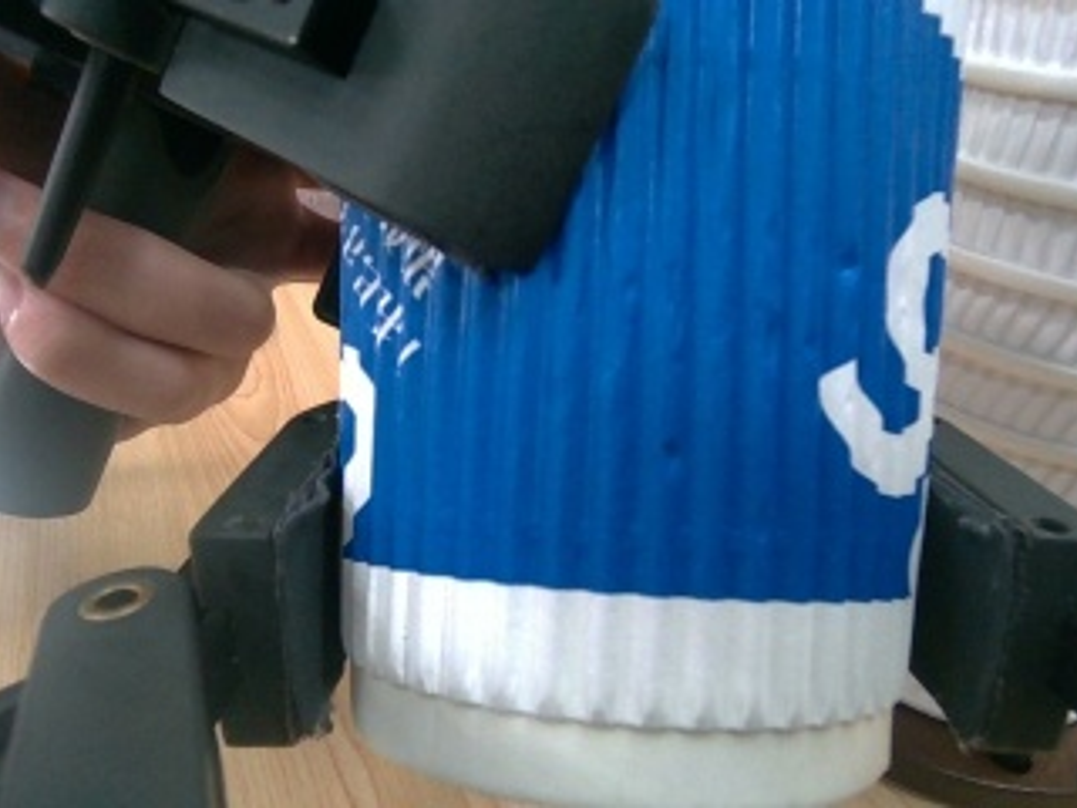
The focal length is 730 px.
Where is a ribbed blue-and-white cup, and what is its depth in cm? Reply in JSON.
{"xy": [634, 429], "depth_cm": 6.0}
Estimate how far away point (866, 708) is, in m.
0.066
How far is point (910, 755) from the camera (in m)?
0.162
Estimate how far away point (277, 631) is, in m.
0.068
